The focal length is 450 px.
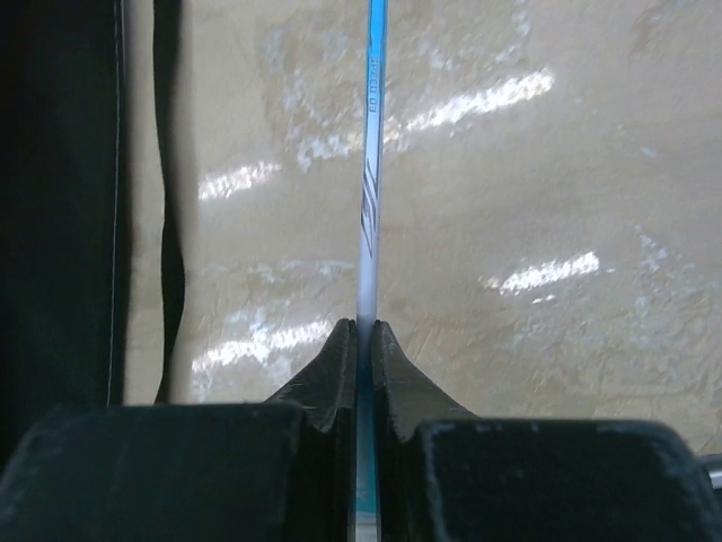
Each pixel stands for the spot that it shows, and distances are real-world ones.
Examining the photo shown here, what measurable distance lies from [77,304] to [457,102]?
25.9 centimetres

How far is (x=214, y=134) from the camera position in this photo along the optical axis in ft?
0.815

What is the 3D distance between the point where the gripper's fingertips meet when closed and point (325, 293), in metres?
0.112

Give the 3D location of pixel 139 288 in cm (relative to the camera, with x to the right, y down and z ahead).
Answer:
(-14.3, 0.6, 27.4)

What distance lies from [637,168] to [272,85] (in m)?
0.196

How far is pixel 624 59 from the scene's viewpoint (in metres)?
0.214

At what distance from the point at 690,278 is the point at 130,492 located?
0.272m

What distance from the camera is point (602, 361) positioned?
0.803ft

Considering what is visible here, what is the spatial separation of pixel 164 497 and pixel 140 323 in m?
0.282

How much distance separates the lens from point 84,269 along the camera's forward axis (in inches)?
10.74

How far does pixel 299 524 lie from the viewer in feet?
0.143

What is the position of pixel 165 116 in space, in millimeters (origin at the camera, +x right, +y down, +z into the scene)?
(-116, -92, 250)

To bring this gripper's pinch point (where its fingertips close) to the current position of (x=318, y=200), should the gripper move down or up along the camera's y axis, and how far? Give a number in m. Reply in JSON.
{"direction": "up", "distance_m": 0.061}

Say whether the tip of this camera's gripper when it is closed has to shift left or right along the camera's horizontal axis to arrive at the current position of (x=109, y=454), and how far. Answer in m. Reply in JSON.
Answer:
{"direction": "left", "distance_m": 0.017}

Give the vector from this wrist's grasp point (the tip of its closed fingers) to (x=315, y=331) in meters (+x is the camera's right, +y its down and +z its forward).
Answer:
(-0.031, 0.014, 0.114)

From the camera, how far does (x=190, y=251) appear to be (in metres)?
0.264

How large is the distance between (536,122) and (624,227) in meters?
0.071

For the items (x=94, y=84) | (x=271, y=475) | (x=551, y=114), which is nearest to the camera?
(x=271, y=475)

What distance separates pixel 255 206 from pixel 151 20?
4.51 inches

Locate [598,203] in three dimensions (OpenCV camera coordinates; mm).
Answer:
(119, -39, 229)

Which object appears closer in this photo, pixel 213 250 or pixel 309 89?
pixel 309 89

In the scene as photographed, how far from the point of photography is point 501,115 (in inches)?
8.93

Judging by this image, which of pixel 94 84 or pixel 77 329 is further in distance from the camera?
pixel 77 329

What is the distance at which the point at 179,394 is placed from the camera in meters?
0.285

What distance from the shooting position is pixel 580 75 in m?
0.218

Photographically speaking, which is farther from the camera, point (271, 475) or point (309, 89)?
point (309, 89)

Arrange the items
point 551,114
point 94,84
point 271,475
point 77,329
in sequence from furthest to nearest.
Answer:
point 77,329 > point 94,84 > point 551,114 > point 271,475
